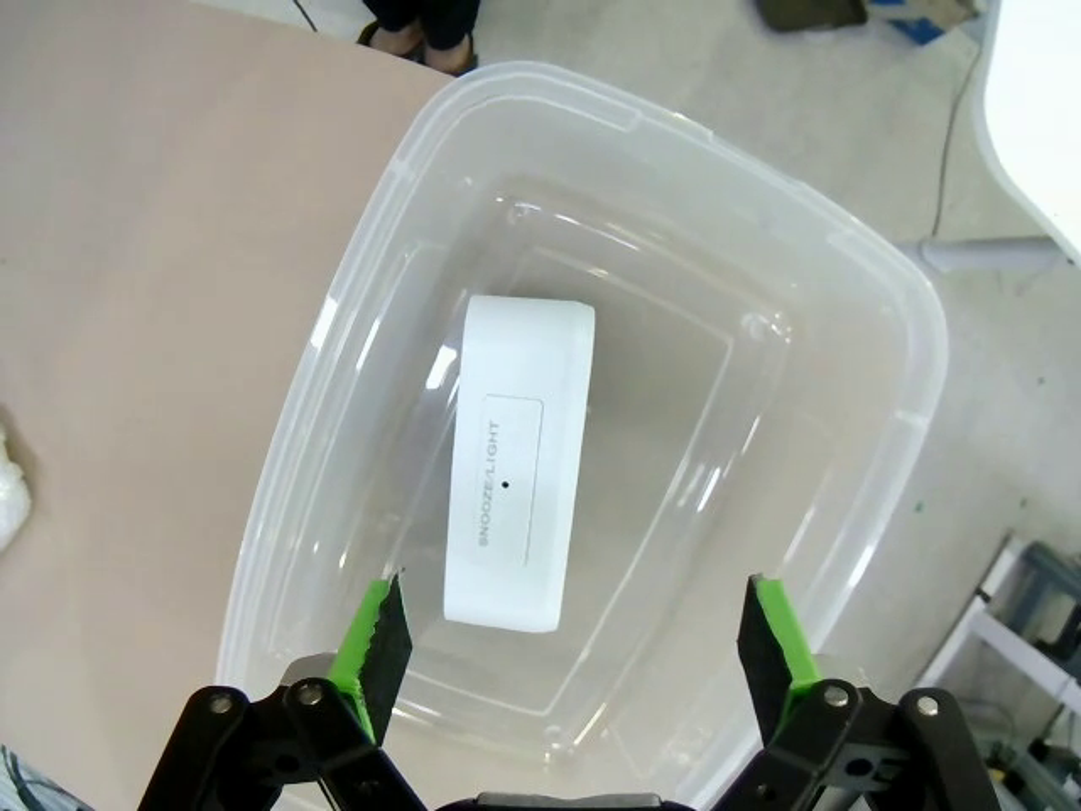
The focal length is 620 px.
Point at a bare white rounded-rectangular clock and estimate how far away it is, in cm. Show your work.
Pixel: (517, 482)
Endpoints: (452, 457), (576, 471)
Apparent size = √((576 − 452)² + (471 − 457)²) = 125 px
True size ≈ 4.6 cm
Distance = focal length × true size / apparent size = 620 × 4.6 / 125 = 22.8 cm
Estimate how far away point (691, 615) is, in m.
0.320
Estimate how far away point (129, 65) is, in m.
0.243
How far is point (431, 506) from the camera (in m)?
0.300
